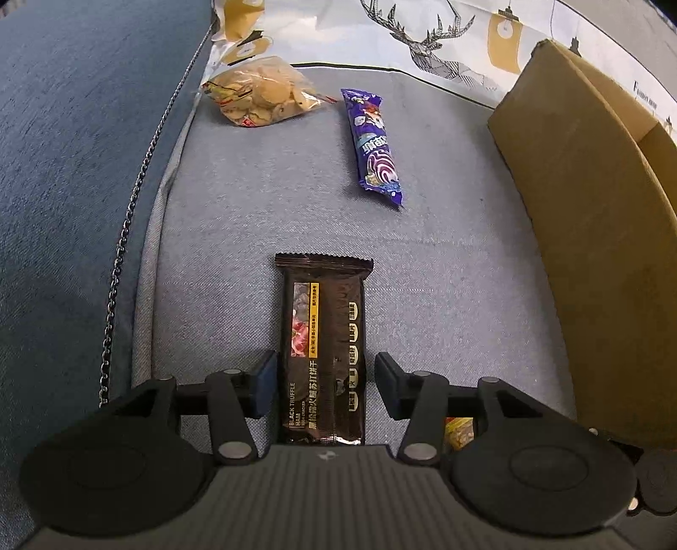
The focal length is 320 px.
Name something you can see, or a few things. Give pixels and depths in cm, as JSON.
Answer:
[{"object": "dark brown cracker bar", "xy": [325, 347], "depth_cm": 16.4}, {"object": "purple snack pack", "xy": [375, 146], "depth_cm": 21.4}, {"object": "grey sofa cushion", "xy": [237, 220], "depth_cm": 20.4}, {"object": "cardboard box", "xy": [593, 237], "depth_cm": 17.0}, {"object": "deer", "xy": [423, 42], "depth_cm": 34.6}]

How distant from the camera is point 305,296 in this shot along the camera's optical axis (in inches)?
6.87

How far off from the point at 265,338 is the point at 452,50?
469 mm

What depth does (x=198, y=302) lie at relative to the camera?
0.18 meters

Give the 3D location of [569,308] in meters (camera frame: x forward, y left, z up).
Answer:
(0.197, -0.192, -0.020)

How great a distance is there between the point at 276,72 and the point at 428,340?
0.713 ft

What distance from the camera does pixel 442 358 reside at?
18.2 cm

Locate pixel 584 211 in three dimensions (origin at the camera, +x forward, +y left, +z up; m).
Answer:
(0.176, -0.194, 0.054)

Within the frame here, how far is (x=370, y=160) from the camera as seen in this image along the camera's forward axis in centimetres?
21.1

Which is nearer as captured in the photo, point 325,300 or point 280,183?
point 325,300

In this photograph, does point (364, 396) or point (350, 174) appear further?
point (350, 174)

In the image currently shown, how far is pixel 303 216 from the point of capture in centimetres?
21.0

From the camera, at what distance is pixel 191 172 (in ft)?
0.71

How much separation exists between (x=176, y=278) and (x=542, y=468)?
0.20 metres

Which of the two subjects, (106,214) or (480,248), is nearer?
(106,214)

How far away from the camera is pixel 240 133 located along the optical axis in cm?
23.6

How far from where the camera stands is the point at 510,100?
0.24 m

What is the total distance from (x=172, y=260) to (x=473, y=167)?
259mm
